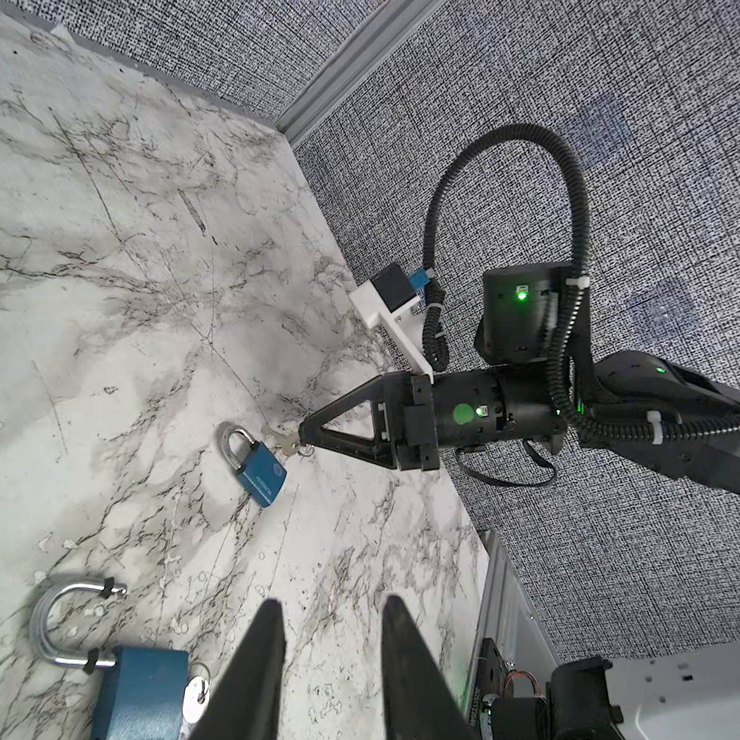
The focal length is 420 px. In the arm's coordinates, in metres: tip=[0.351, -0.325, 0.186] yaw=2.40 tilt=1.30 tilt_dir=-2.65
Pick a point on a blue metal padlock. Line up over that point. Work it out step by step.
Blue metal padlock: pixel (260, 475)
Spot straight below the gripper: (16, 685)
Offset right in the image: about 0.112 m
Offset up in the image: about 0.132 m
Image right, in the arm's axes = (cos(yaw), sin(yaw)) = (cos(2.40), sin(2.40)) = (-0.737, 0.675)
Image up, in the arm's axes = (-sin(yaw), cos(yaw)) = (-0.675, -0.737)
Move = offset right * image right + offset up * image up = 0.112 * (-0.737, 0.675) + 0.132 * (-0.675, -0.737) = (-0.172, -0.022) m
Target = tip + move = (0.351, -0.325) + (-0.172, -0.022) = (0.179, -0.347) m
Distance to move = sqrt((-0.172)^2 + (-0.022)^2) = 0.173 m
Lined up already (within 0.02 m)? 0.173 >= 0.02, so no
